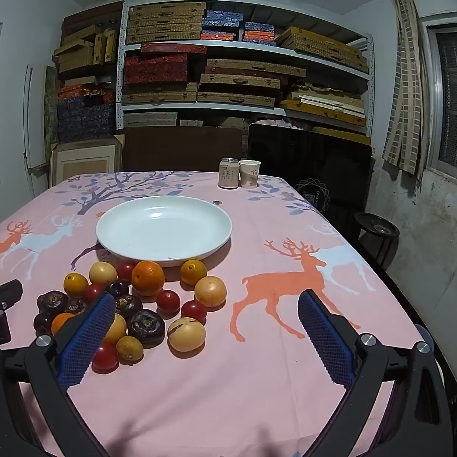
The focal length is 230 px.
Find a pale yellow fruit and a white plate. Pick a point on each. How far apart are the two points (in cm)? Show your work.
Pale yellow fruit: pixel (186, 334), depth ≈ 21.5 cm
White plate: pixel (166, 230), depth ≈ 44.9 cm
Offset across the image ≈ 12.1 cm
Depth offset = 44.9 - 21.5 = 23.4 cm
Distance = √(offset across the image² + depth offset²) = √(12.1² + 23.4²) = 26.3 cm
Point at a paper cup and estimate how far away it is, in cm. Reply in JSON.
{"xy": [248, 167], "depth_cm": 69.5}
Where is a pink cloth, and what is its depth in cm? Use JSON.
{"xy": [256, 394], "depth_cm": 17.5}
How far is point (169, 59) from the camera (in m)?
1.147
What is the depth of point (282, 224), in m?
0.502
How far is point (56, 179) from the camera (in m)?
1.470
